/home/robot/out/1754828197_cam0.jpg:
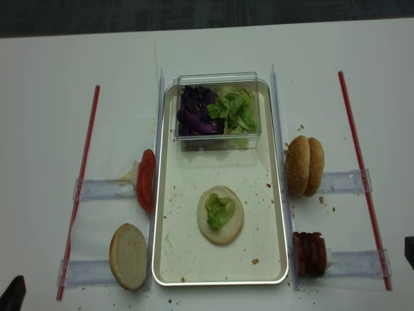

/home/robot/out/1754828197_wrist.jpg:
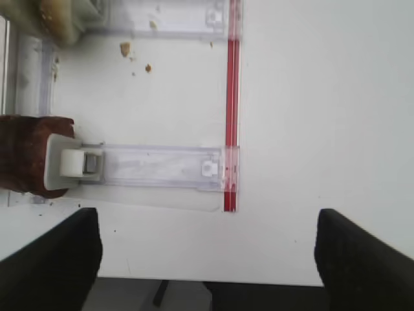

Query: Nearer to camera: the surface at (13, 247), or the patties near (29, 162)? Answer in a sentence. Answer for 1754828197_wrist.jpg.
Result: The surface at (13, 247) and the patties near (29, 162) differ in depth, and the closer of them is the patties near (29, 162).
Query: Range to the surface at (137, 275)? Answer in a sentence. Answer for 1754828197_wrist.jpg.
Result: The z-distance from the camera to the surface at (137, 275) is 26.5 centimetres.
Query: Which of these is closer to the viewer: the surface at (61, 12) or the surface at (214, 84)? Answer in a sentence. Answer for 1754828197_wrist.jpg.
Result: Between the surface at (61, 12) and the surface at (214, 84), the one that comes first in depth is the surface at (61, 12).
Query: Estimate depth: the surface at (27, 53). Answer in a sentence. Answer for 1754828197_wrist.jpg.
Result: Relative to the camera, the surface at (27, 53) sits at a depth of 27.8 centimetres.
